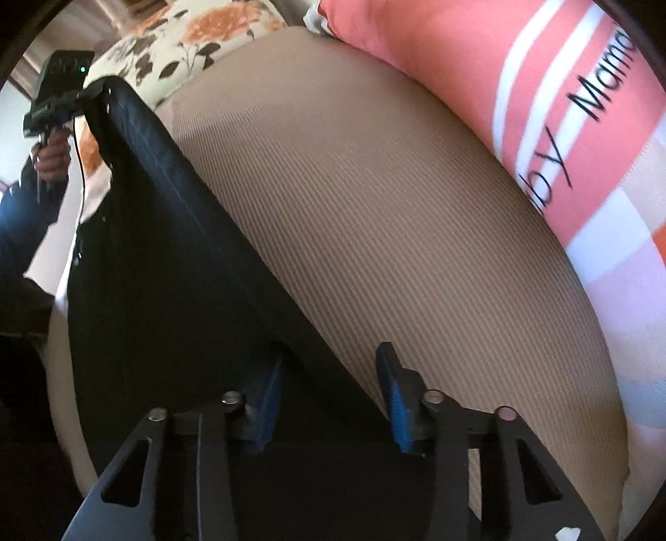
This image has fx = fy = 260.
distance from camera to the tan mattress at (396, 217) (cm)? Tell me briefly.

It's 15.4 cm away.

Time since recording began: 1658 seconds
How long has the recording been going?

It has been going for 1658 seconds.

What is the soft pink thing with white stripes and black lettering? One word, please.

Pillow

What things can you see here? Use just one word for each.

Fabric, cushion, pillows, hand, grippers

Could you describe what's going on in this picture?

A black piece of fabric is stretched over a tan, ribbed cushioned surface, with a gripper in the foreground and a hand holding another black device at the upper left. A pink striped pillow with lettering sits on the right, and a floral one is at the top left.

